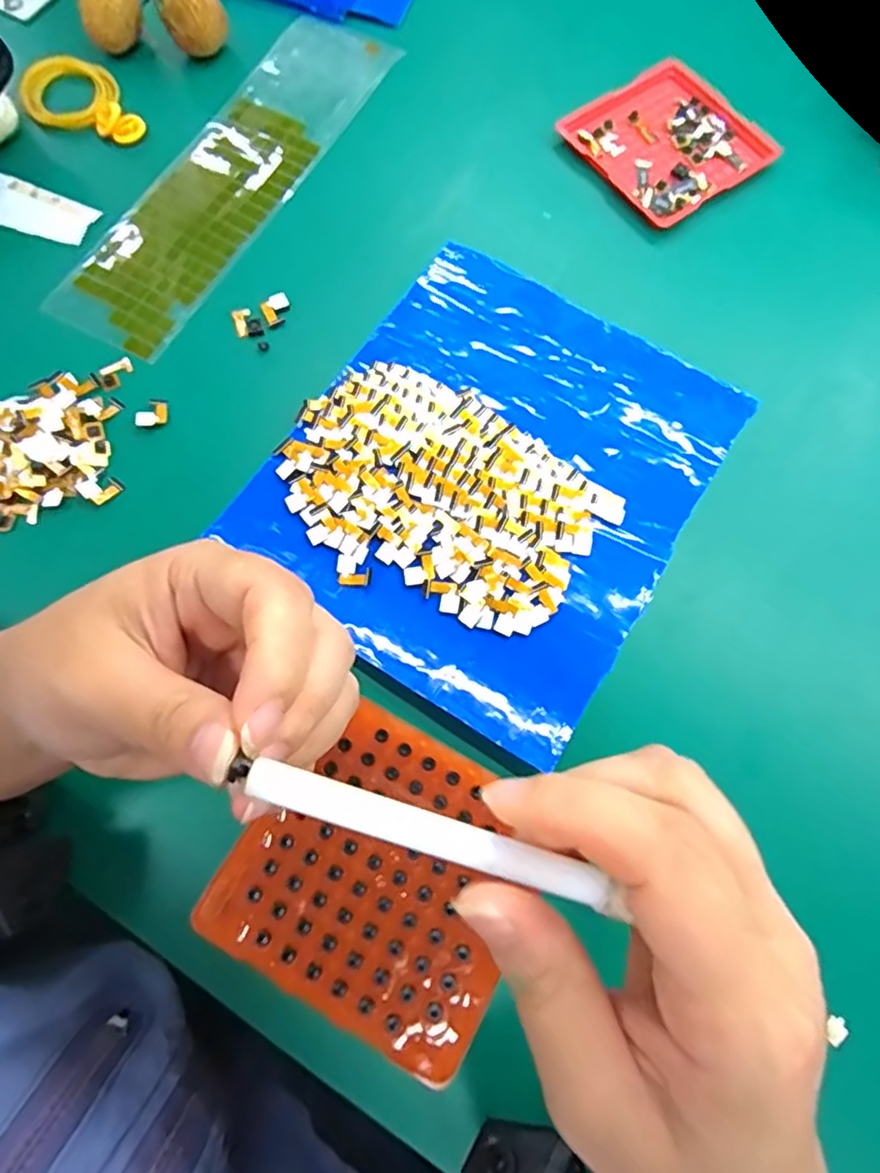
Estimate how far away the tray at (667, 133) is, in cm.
38.5
